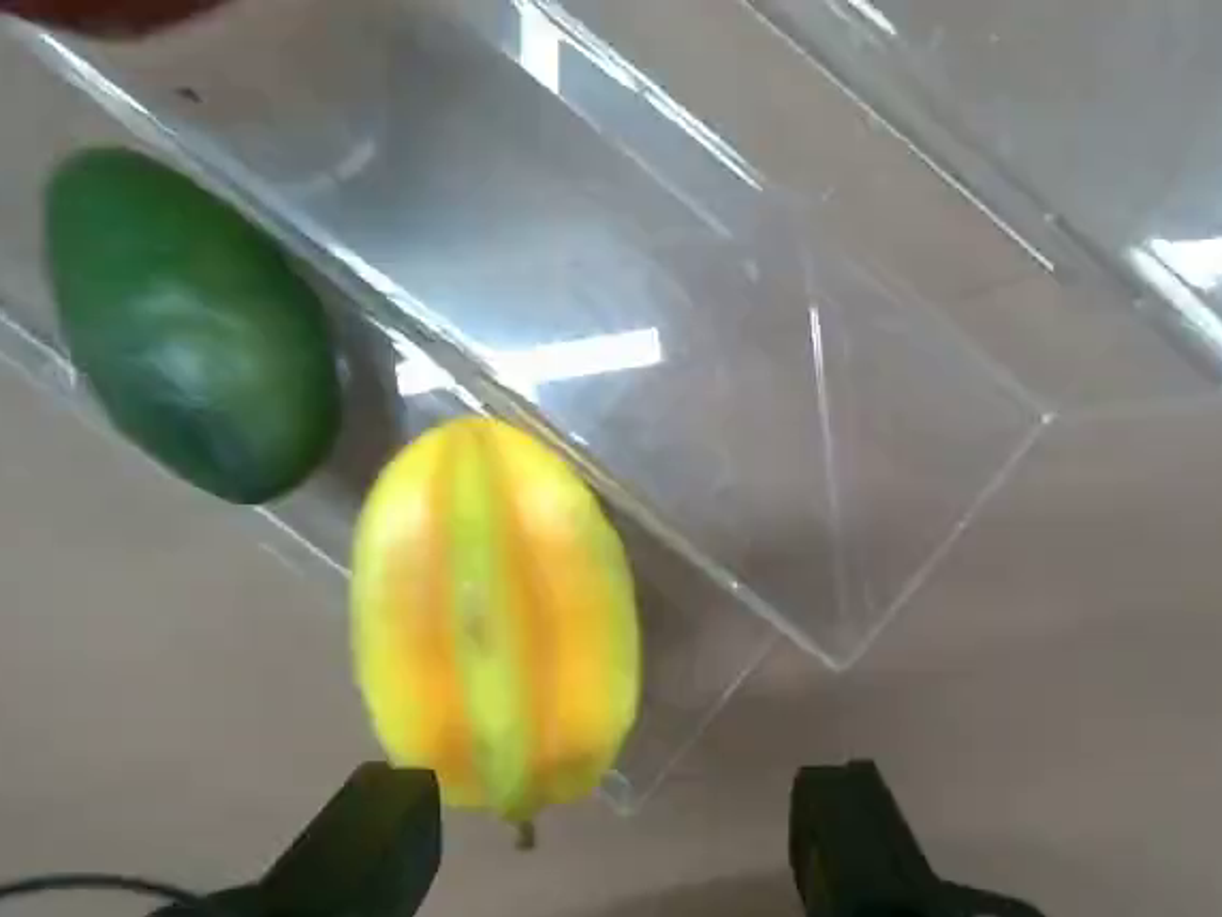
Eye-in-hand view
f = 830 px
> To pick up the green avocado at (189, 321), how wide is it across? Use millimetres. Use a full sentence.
The real width of the green avocado at (189, 321) is roughly 56 mm.
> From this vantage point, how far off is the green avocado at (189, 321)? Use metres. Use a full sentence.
Looking through the camera, the green avocado at (189, 321) is about 0.185 m away.
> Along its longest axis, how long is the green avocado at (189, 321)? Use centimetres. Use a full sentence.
The span of the green avocado at (189, 321) along its longest direction is 9.4 cm.
